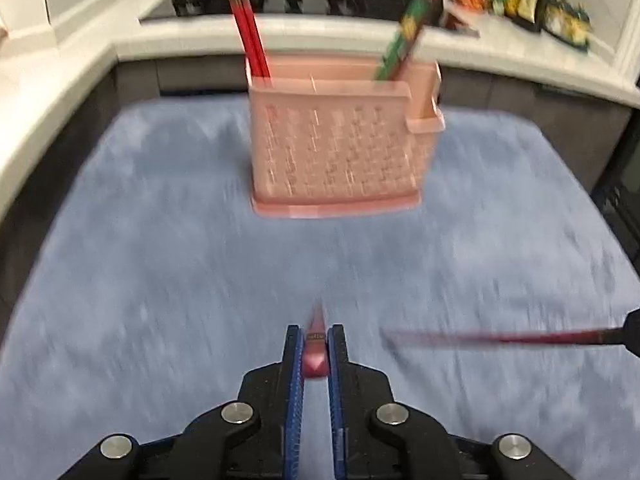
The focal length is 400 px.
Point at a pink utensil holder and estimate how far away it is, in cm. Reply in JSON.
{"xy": [340, 141], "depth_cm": 34.8}
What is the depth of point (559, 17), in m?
0.941
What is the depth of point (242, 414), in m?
0.081
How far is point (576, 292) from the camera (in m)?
0.357
